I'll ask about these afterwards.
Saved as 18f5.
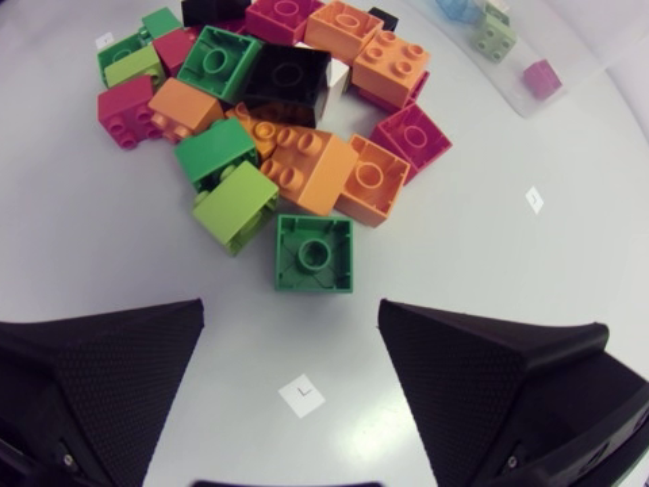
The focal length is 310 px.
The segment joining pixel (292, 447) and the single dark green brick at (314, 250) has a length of 97 mm.
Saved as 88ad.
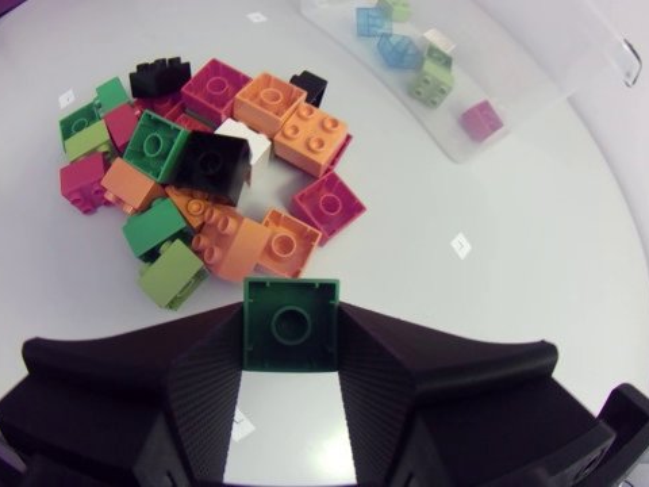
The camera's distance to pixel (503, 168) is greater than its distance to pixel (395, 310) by 67 mm.
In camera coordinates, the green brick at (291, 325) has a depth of 100 mm.
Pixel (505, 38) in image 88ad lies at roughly 271 mm from the camera.
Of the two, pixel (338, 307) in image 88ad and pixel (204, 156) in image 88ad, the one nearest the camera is pixel (338, 307) in image 88ad.
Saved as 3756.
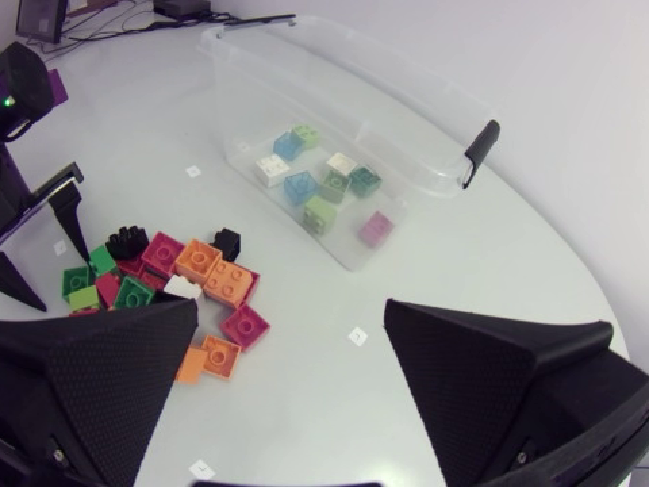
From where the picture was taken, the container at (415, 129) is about 341 mm away.
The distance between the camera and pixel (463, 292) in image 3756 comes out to 356 mm.
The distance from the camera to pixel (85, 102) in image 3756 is 403 mm.
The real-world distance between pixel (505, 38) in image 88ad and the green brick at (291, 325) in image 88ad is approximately 406 mm.
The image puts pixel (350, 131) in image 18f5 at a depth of 166 mm.
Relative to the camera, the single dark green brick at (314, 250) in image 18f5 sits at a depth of 130 mm.
